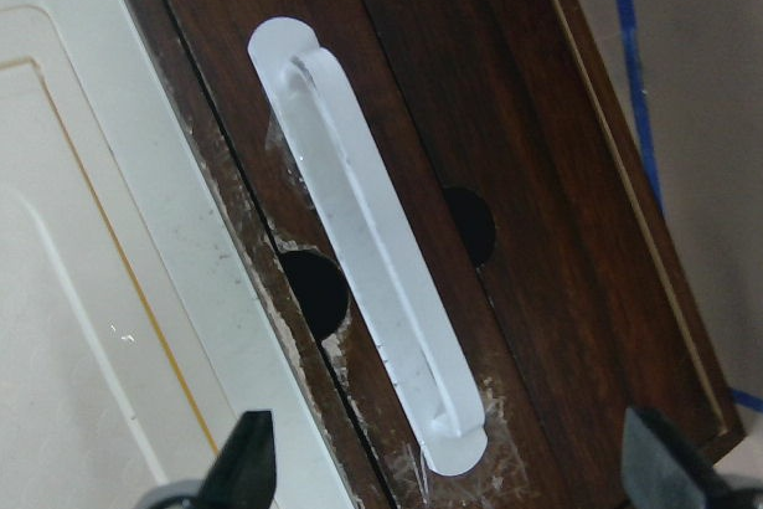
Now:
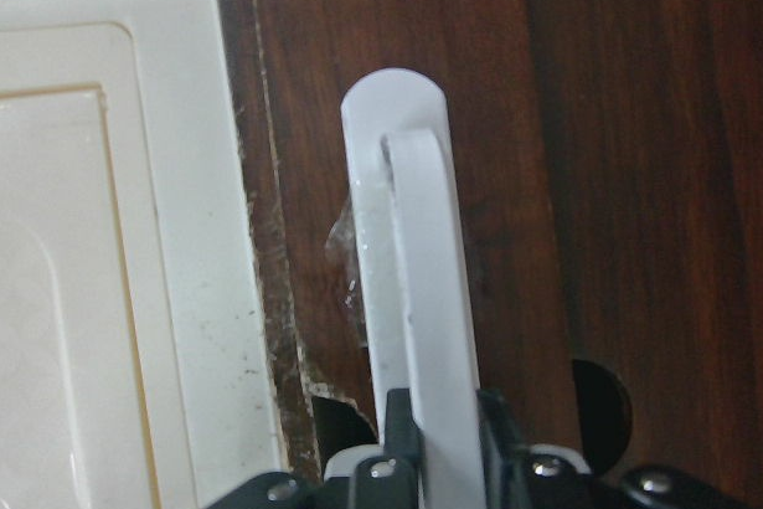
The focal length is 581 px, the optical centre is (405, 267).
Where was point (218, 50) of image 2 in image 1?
[125, 14]
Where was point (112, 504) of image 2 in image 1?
[143, 388]
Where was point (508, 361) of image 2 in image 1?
[405, 199]
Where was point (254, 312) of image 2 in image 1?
[213, 210]
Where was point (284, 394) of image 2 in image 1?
[257, 260]
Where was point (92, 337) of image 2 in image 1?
[86, 262]
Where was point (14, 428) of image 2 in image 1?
[39, 354]
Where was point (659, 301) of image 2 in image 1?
[487, 136]
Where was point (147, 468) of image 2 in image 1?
[163, 352]
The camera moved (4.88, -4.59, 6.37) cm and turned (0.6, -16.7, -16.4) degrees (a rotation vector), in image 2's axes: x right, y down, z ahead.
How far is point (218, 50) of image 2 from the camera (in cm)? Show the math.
In image 1: (125, 14)
Lens distortion: small
Without the rotation = (125, 14) rotated by (-0.6, 16.7, 16.4) degrees = (384, -1)
Shift in x = 384 − 218 = 166 px
Pixels from centre = 384 − 405 = -21 px
Depth = (focal length × move right − pixels from centre × move ahead) ÷ shift = (581 × 4.88 − (-21) × 6.37) ÷ 166 = (2835.28 − (-133.77)) ÷ 166 = 2969.05 ÷ 166 = 17.9 cm
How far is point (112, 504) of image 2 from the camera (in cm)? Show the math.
In image 1: (143, 388)
Lens distortion: small
Without the rotation = (143, 388) rotated by (-0.6, 16.7, 16.4) degrees = (304, 334)
Shift in x = 304 − 112 = 192 px
Pixels from centre = 304 − 405 = -101 px
Depth = (focal length × move right − pixels from centre × move ahead) ÷ shift = (581 × 4.88 − (-101) × 6.37) ÷ 192 = (2835.28 − (-643.37)) ÷ 192 = 3478.65 ÷ 192 = 18.1 cm
